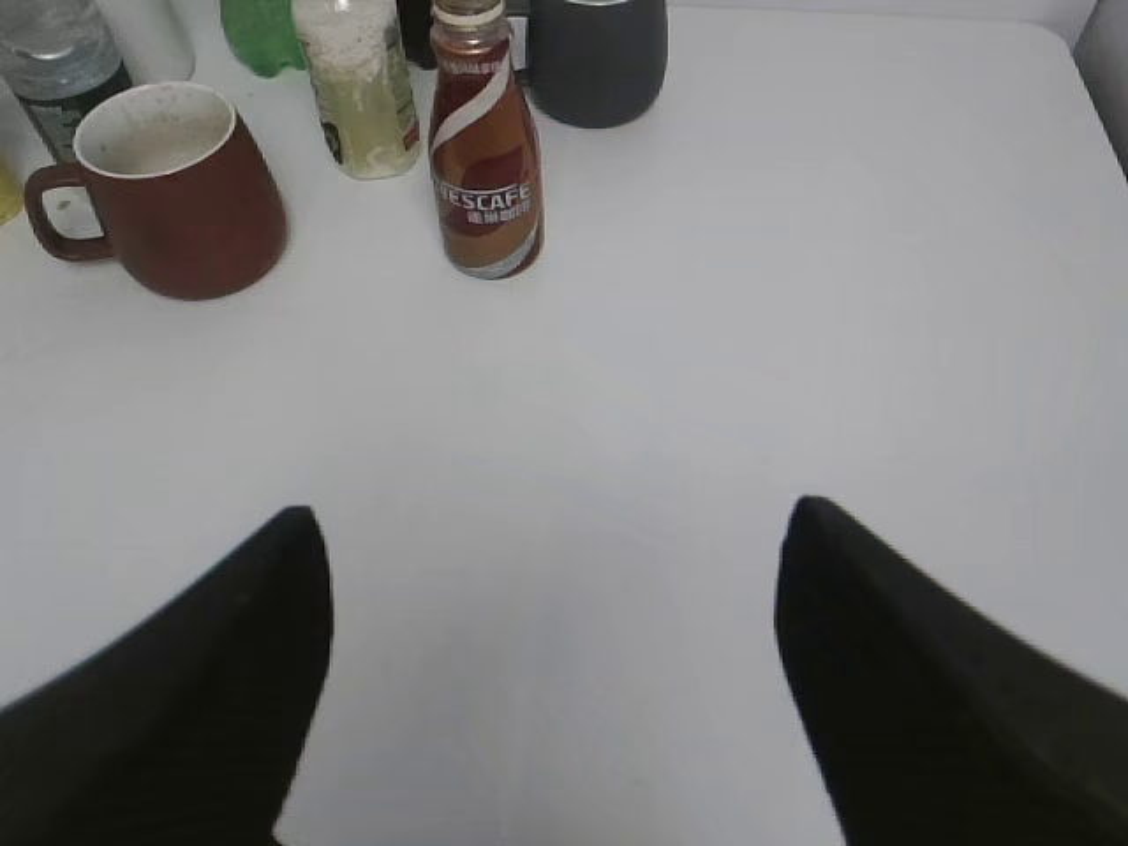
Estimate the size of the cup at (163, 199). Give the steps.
True span: about 12.7 cm
Endpoints: (53, 255), (260, 151)
Apparent span = sqrt((260 - 53)^2 + (255 - 151)^2) = 232 px
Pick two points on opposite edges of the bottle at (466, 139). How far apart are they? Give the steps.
True span: about 5.0 cm
Endpoints: (430, 143), (534, 133)
Apparent span = sqrt((534 - 430)^2 + (143 - 133)^2) = 104 px
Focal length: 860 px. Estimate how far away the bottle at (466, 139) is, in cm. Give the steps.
Depth = focal length * true span / apparent span = 860 * 5.0 / 104 = 41.3 cm
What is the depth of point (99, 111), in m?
0.432
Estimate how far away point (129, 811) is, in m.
0.068
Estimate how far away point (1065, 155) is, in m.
0.527
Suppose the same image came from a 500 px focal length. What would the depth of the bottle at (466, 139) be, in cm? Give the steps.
Depth = focal length * true span / apparent span = 500 * 5.0 / 104 = 24.0 cm
